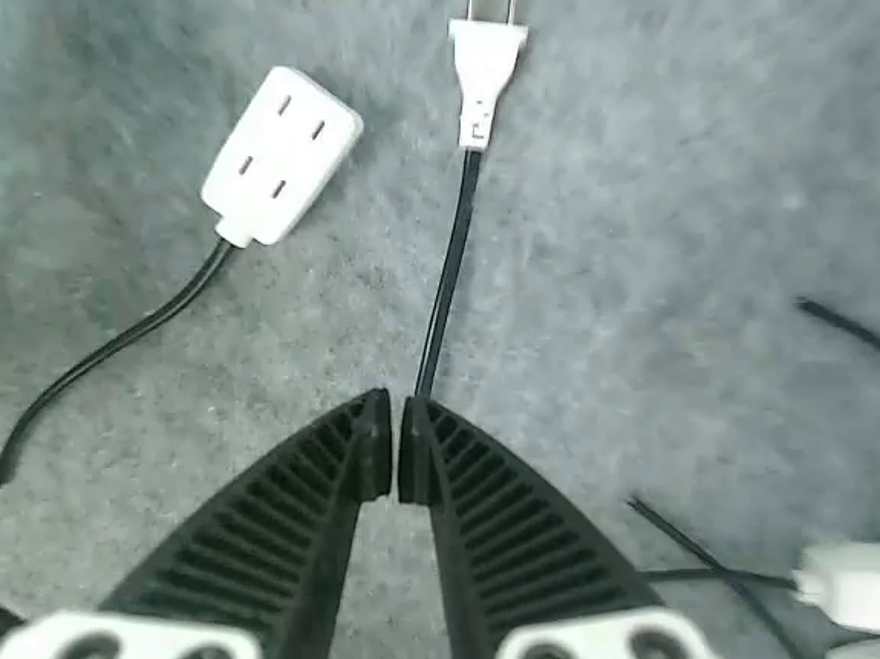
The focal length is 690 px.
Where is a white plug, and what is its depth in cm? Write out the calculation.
Location: (293, 135)
Edge pixels: (225, 238), (323, 90)
Span in the image = √((323 − 225)² + (238 − 90)²) = 178 px
Actual span ≈ 5.6 cm
Distance from the camera = focal length × actual span ÷ span in the image = 690 × 5.6 ÷ 178 = 21.7 cm
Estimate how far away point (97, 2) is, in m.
0.220
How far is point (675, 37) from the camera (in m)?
0.225
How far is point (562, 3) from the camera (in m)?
0.222
